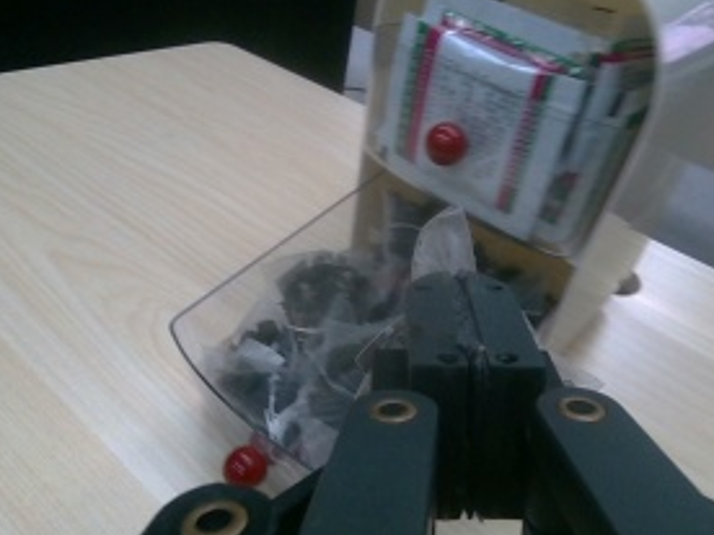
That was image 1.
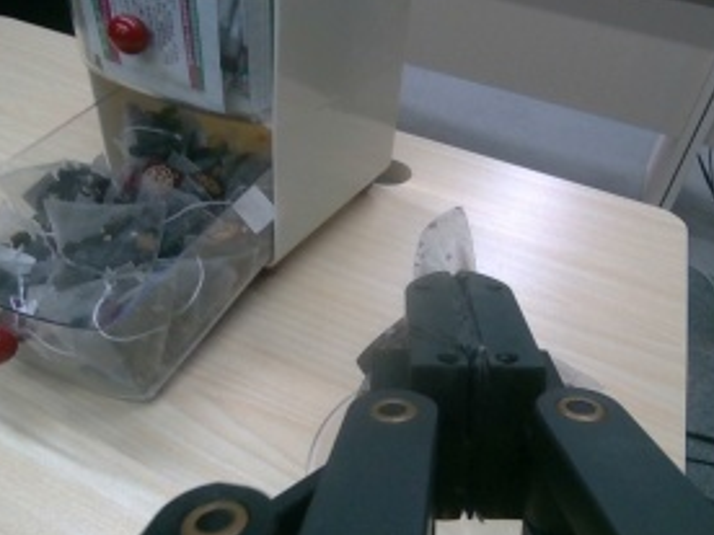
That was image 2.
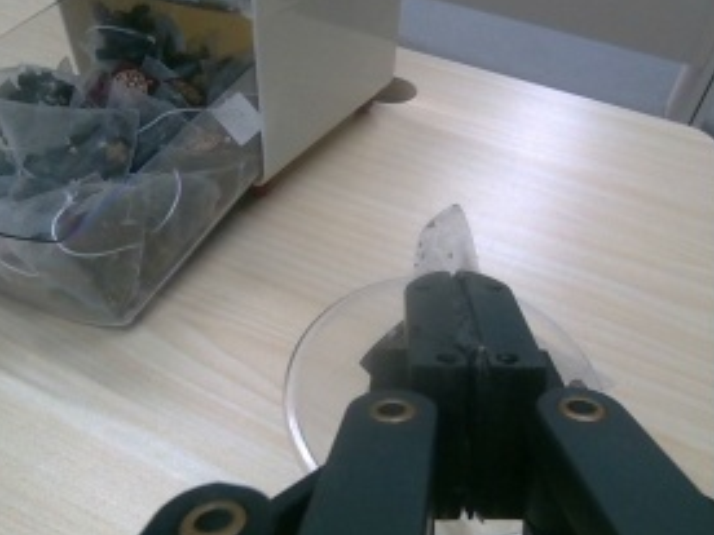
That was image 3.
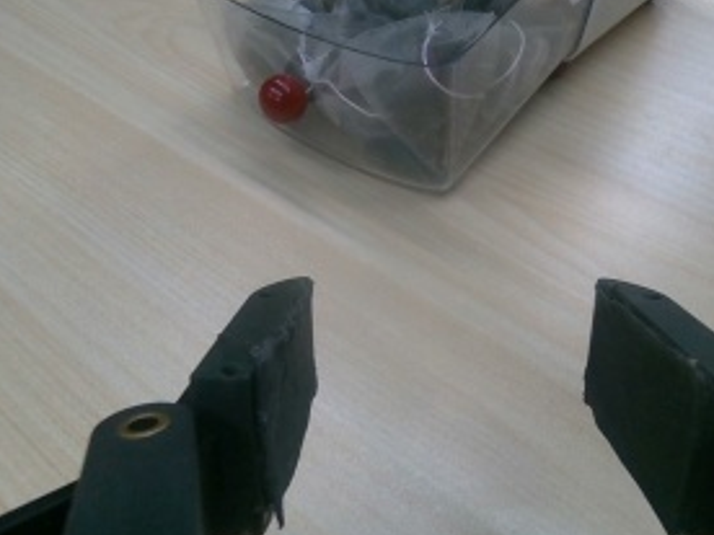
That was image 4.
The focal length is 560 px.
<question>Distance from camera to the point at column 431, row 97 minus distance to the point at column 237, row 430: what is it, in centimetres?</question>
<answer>11 cm more distance.</answer>
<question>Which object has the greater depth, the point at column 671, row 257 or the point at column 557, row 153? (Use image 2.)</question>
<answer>The point at column 557, row 153 is deeper.</answer>
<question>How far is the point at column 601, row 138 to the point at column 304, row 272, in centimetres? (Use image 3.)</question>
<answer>26 cm</answer>
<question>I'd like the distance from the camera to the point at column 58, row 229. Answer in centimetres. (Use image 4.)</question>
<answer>The depth is 21 cm.</answer>
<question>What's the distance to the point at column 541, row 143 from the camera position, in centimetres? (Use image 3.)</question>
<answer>Its depth is about 39 cm.</answer>
